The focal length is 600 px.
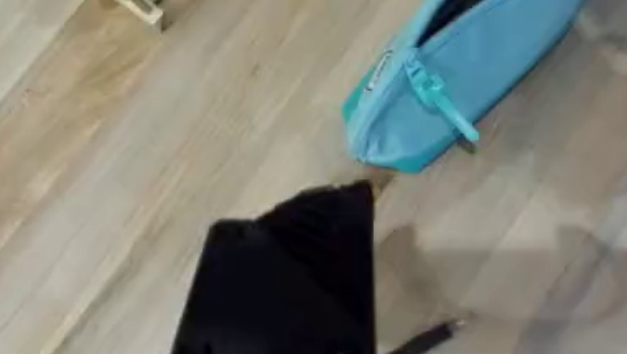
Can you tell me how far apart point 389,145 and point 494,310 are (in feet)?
0.45

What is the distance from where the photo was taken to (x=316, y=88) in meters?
0.48

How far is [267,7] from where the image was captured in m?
0.50

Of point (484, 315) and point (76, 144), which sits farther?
point (76, 144)

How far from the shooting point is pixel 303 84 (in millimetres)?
481

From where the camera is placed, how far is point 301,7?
49.4 centimetres

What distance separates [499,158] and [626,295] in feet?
0.42

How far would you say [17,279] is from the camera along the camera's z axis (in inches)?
19.90

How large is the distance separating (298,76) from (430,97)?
146mm

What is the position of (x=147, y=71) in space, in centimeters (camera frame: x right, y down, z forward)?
(-13.8, -8.9, 51.6)

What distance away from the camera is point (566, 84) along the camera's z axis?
43.1 cm

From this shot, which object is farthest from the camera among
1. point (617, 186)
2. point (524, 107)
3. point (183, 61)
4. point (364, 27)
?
point (183, 61)

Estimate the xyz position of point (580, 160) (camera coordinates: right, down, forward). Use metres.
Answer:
(0.194, -0.012, 0.419)

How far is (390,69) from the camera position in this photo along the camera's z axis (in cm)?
38.3

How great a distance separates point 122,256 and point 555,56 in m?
0.37

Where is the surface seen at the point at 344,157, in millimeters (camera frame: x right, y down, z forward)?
(25, -15, 461)

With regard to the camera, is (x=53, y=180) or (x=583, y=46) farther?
(x=53, y=180)

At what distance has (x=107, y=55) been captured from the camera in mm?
528

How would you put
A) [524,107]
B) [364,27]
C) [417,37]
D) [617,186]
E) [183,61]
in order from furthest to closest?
1. [183,61]
2. [364,27]
3. [524,107]
4. [617,186]
5. [417,37]

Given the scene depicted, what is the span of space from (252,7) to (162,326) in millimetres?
264

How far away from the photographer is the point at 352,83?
47.1cm

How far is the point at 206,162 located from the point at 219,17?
0.12m
